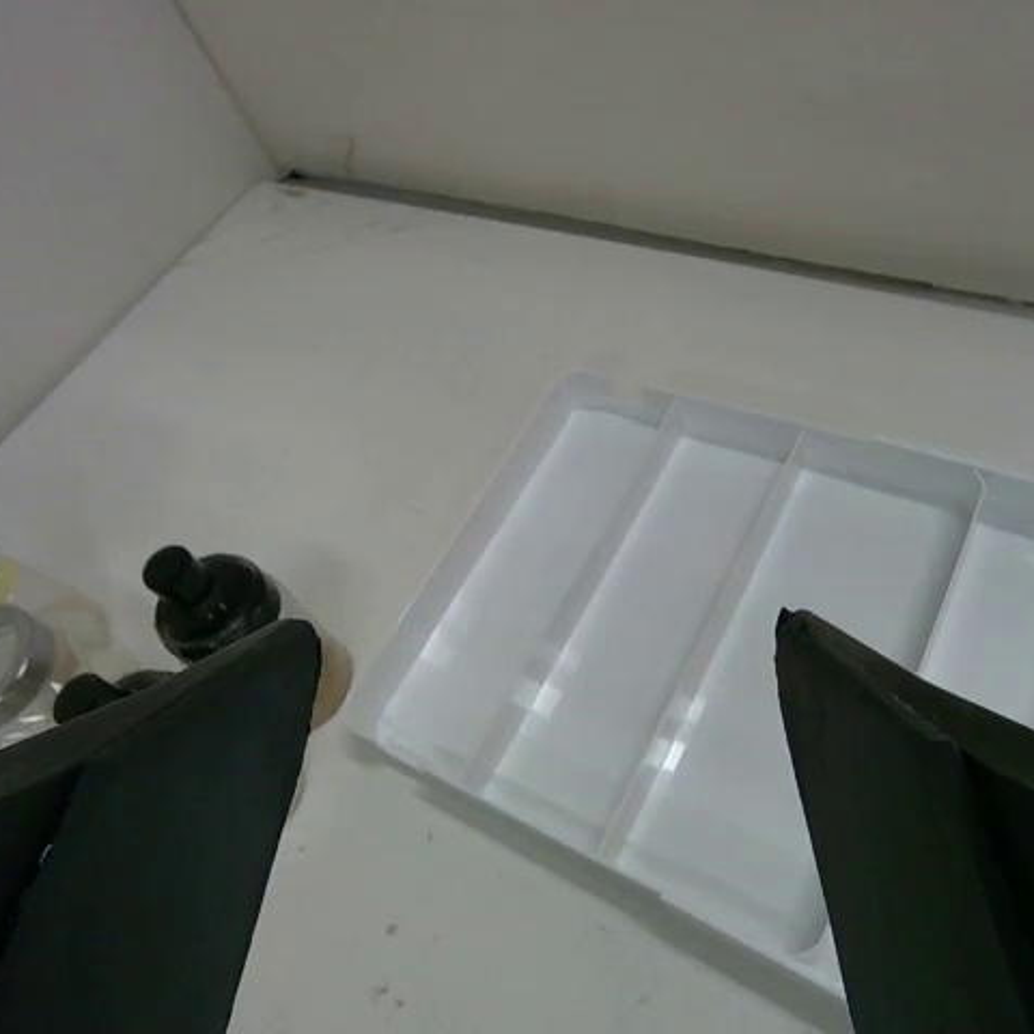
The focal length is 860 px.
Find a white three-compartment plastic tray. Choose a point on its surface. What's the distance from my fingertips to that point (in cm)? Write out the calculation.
Where the fingertips would meet: at (545, 633), depth ≈ 14.9 cm
White three-compartment plastic tray: at (574, 677), depth ≈ 46.6 cm
Forward = object depth − fingertip depth = 46.6 − 14.9 = 31.7 cm
Right of the fingertips ≈ 0.5 cm
Down from the fingertips ≈ 6.5 cm
Distance = √(forward² + right² + down²) = √(31.7² + 0.5² + 6.5²) = 32.4 cm
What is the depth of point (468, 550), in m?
0.522
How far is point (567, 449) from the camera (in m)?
0.556
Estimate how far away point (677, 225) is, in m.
0.652
